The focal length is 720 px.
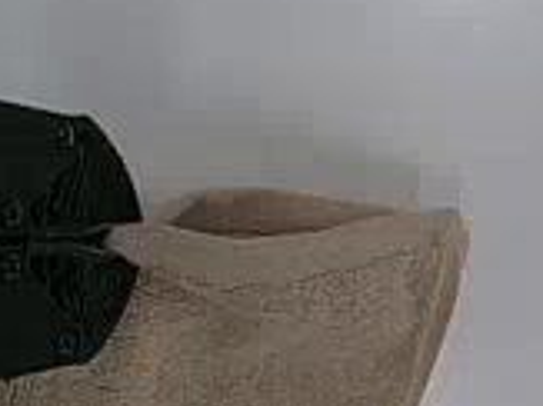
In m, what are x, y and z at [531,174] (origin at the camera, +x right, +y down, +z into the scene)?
(0.116, -0.013, 0.309)

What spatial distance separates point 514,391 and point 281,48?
0.668ft

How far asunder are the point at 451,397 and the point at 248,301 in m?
0.122

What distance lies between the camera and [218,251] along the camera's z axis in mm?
244

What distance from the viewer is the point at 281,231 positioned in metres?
0.261

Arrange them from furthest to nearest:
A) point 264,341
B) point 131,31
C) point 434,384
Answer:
point 434,384 > point 264,341 > point 131,31

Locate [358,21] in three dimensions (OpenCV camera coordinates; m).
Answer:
(0.032, -0.064, 0.258)

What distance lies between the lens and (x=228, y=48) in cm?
24.1

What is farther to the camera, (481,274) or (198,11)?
(481,274)

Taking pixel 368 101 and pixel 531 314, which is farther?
pixel 531 314

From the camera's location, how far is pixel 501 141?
298 millimetres

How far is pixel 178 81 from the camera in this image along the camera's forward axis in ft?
0.776

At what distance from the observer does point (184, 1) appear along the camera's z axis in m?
0.231

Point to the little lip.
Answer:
(161, 244)

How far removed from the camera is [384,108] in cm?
27.1

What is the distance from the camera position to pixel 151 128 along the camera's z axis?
0.237 meters

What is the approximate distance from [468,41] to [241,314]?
0.449 feet
